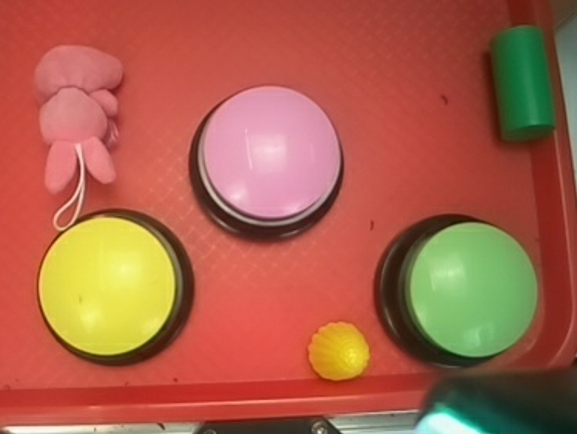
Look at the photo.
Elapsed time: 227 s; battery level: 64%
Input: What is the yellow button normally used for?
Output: Pressing to trigger something
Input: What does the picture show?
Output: A red tray holds three large round buttons, a pink plush toy, a green cylinder and a small yellow ridged object.
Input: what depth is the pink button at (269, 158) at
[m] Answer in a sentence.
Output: It's about 0.269 metres away.
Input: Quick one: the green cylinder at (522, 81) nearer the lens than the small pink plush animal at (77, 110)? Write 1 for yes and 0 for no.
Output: 0
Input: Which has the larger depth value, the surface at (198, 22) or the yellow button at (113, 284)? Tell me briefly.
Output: The surface at (198, 22), I'd say.
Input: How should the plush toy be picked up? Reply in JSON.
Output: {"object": "pink plush toy", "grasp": "around the soft body", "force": "gentle", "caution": "keep the white cord loop from snagging"}
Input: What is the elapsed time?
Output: The elapsed time is 227 s.
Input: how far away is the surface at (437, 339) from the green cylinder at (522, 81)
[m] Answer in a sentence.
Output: It comes to 0.155 metres.
